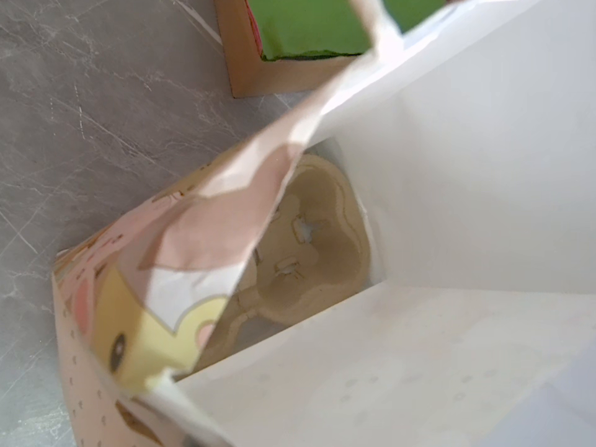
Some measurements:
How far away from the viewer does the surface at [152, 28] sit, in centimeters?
32.3

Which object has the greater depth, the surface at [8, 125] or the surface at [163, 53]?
surface at [163, 53]

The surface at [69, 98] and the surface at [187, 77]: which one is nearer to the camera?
surface at [69, 98]

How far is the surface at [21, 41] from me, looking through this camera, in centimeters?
27.4

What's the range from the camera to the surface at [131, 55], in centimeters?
31.2

